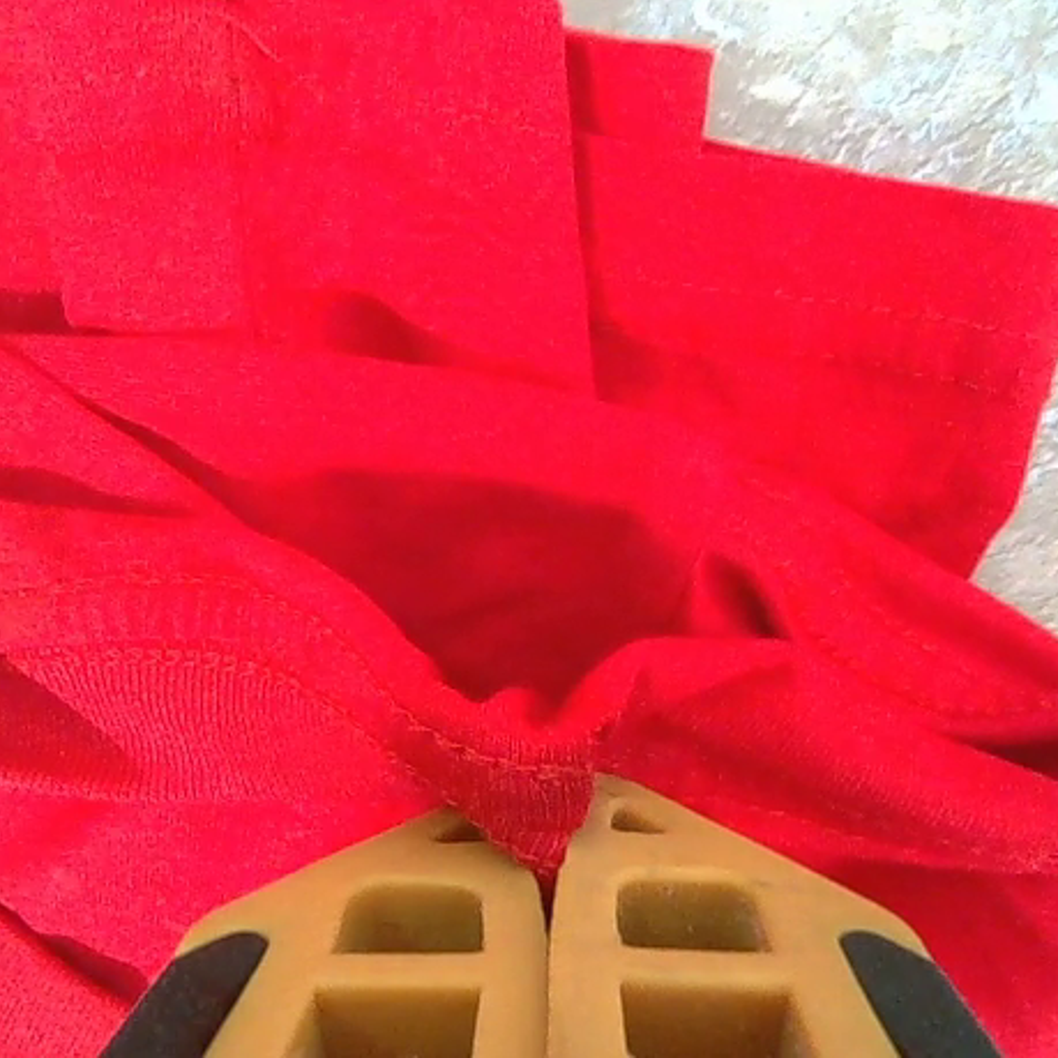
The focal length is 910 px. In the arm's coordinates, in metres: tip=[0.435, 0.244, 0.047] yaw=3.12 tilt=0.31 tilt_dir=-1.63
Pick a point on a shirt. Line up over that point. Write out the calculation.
Shirt: at (393, 296)
Spot straight below the gripper: (553, 739)
Error right in the image: about -0.018 m
Error up in the image: about 0.055 m
Image right, in the arm's axes = (cos(yaw), sin(yaw)) = (cos(3.12), sin(3.12)) = (-1.000, 0.022)
Image up, in the arm's axes = (-sin(yaw), cos(yaw)) = (-0.022, -1.000)
Move = error right * image right + error up * image up = -0.018 * (-1.000, 0.022) + 0.055 * (-0.022, -1.000) = (0.017, -0.055) m
New position = tip + move = (0.435, 0.244) + (0.017, -0.055) = (0.452, 0.189) m
Length of the move = sqrt(0.017^2 + (-0.055)^2) = 0.058 m
Lined up to begin with (within 0.02 m)? 0.058 >= 0.02, so no
